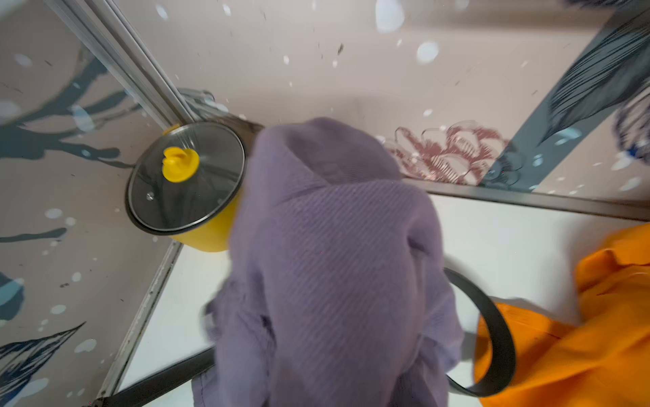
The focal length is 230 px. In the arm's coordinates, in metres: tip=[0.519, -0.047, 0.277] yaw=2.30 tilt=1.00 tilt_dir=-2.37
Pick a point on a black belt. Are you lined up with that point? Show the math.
Black belt: at (156, 385)
Where the gripper would land, going straight down: (336, 337)
Error right in the picture ≈ -0.245 m
Error up in the picture ≈ -0.051 m
Picture right, in the arm's axes = (cos(yaw), sin(yaw)) = (cos(2.30), sin(2.30)) = (-0.666, 0.746)
Picture up, in the arm's axes = (-sin(yaw), cos(yaw)) = (-0.746, -0.666)
Move = error right · picture right + error up · picture up = -0.245 · (-0.666, 0.746) + (-0.051) · (-0.746, -0.666) = (0.201, -0.149) m
Goal = tip + move = (0.519, -0.047) + (0.201, -0.149) = (0.720, -0.196) m
Distance to move = √(0.201² + (-0.149)²) = 0.250 m
Lined up (within 0.02 m)? 0.250 ≥ 0.02, so no
